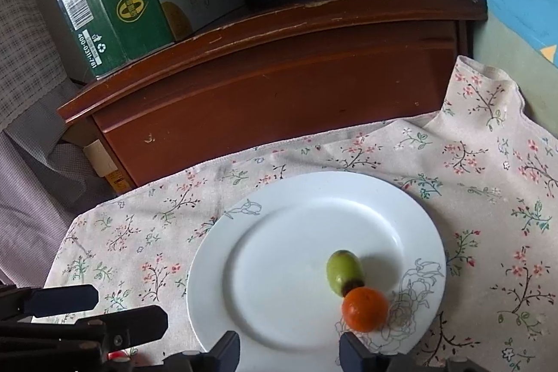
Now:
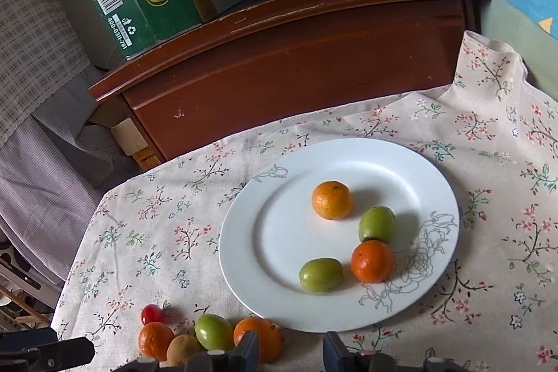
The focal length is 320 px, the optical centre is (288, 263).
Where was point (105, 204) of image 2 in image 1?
[75, 231]
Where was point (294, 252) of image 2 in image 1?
[266, 300]
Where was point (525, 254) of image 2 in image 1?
[515, 303]
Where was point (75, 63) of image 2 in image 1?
[51, 76]
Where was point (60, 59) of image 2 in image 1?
[36, 72]
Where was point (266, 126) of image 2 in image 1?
[241, 154]
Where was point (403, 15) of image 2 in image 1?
[392, 37]
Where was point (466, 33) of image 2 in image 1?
[460, 58]
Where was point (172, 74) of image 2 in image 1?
[143, 96]
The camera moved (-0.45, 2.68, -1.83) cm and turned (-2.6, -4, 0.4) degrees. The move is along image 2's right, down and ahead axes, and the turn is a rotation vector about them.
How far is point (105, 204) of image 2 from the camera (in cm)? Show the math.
In image 1: (75, 231)
Lens distortion: too large to triangulate
Estimated depth ≈ 42.3 cm
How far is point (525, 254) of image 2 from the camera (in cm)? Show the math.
In image 1: (515, 303)
Lens distortion: too large to triangulate
Estimated depth ≈ 19.4 cm
